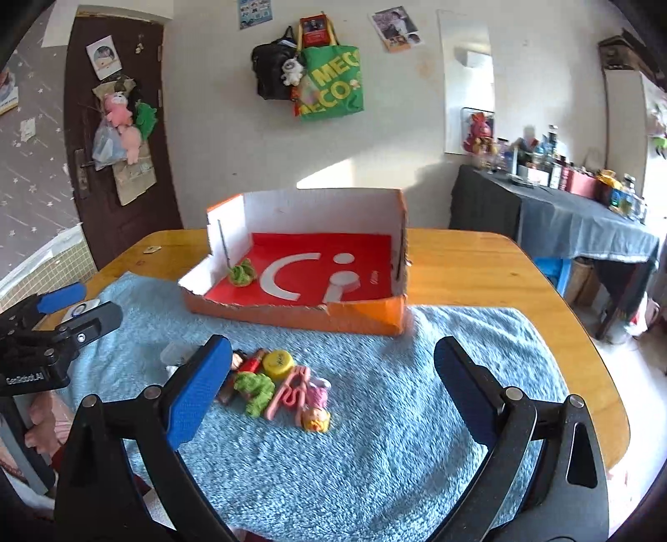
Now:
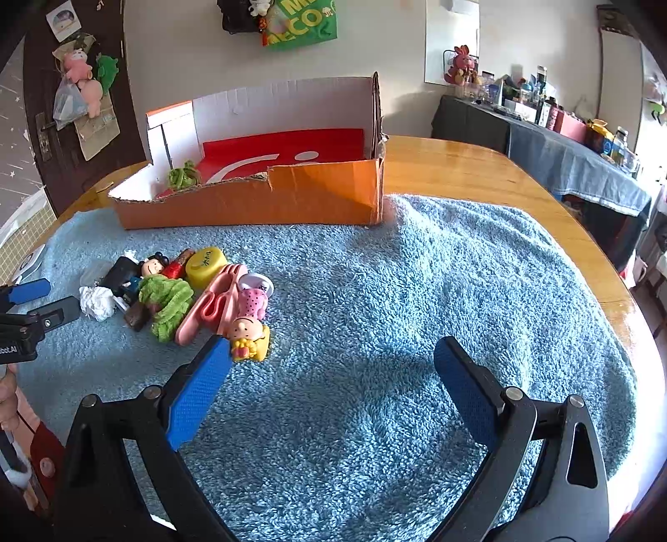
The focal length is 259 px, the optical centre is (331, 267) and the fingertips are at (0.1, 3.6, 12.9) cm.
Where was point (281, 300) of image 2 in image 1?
[335, 392]
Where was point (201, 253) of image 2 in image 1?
[275, 355]
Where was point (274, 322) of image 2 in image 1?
[331, 407]
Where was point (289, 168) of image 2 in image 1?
[341, 304]
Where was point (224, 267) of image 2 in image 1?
[294, 368]
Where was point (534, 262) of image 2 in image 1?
[514, 358]
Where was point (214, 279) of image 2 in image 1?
[288, 376]
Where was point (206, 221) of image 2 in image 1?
[270, 322]
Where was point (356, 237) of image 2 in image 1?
[384, 346]
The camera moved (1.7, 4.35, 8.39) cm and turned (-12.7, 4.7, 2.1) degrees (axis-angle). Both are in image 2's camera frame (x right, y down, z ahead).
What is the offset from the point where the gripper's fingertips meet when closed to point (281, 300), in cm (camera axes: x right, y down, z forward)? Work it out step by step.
In image 1: (335, 392)
Lens distortion: too large to triangulate
Depth ≈ 14.7 cm
Right of the camera = (x - centre x) × depth / focal length = (281 - 331) × 14.7 / 259 = -2.8 cm
Down from the camera = (y - centre y) × depth / focal length = (300 - 267) × 14.7 / 259 = 1.9 cm
From the fingertips = (right, down, depth) - fingertips = (-2.8, 1.9, 14.7) - (0.1, 3.6, 12.9) = (-2.9, -1.7, 1.8) cm
Would the fingertips close on that exact spot? no
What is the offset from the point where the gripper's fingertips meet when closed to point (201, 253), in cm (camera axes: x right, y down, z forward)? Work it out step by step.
In image 1: (275, 355)
Lens distortion: too large to triangulate
Depth ≈ 16.3 cm
Right of the camera ≈ -9.0 cm
Down from the camera ≈ -0.9 cm
From the fingertips = (right, down, depth) - fingertips = (-9.0, -0.9, 16.3) - (0.1, 3.6, 12.9) = (-9.1, -4.5, 3.4) cm
Would the fingertips close on that exact spot? no
